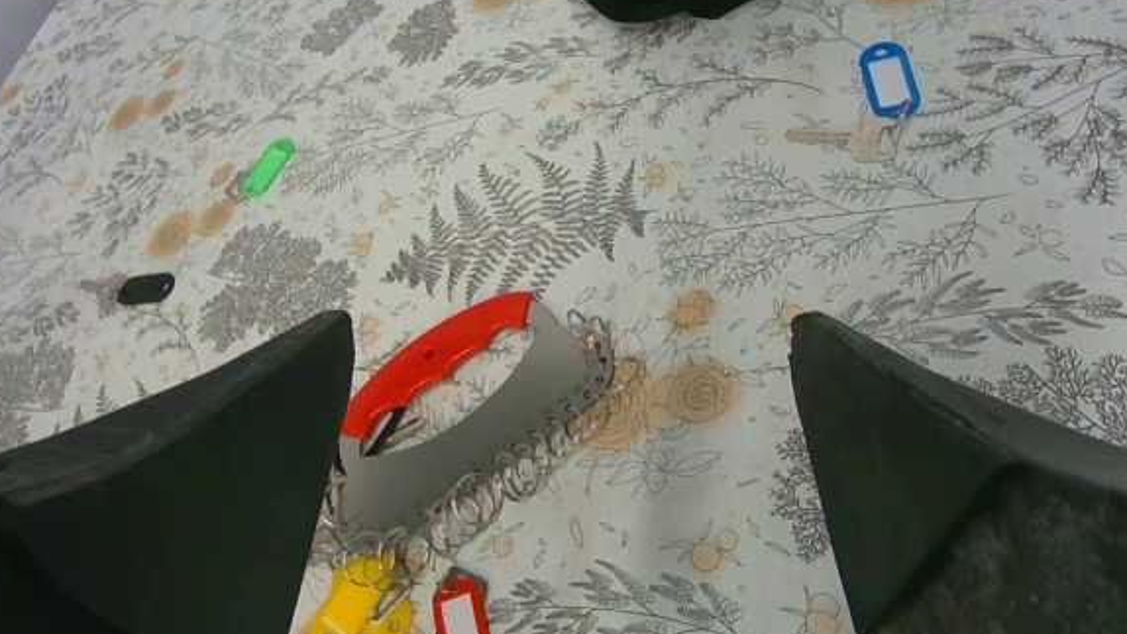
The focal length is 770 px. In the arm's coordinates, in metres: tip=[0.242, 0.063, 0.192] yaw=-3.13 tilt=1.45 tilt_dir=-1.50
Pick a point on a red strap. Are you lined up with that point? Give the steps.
Red strap: pixel (434, 356)
Where the gripper would land if lowered straight down: (770, 522)
Error right in the picture ≈ -0.154 m
Error up in the picture ≈ 0.089 m
Picture right, in the arm's axes = (cos(yaw), sin(yaw)) = (cos(-3.13), sin(-3.13)) = (-1.000, -0.012)
Picture up, in the arm's axes = (-sin(yaw), cos(yaw)) = (0.012, -1.000)
Move = error right × picture right + error up × picture up = -0.154 × (-1.000, -0.012) + 0.089 × (0.012, -1.000) = (0.155, -0.087) m
Goal = tip + move = (0.242, 0.063) + (0.155, -0.087) = (0.397, -0.024) m
Distance to move = √(0.155² + (-0.087)²) = 0.178 m
Lined up (within 0.02 m)? 0.178 ≥ 0.02, so no
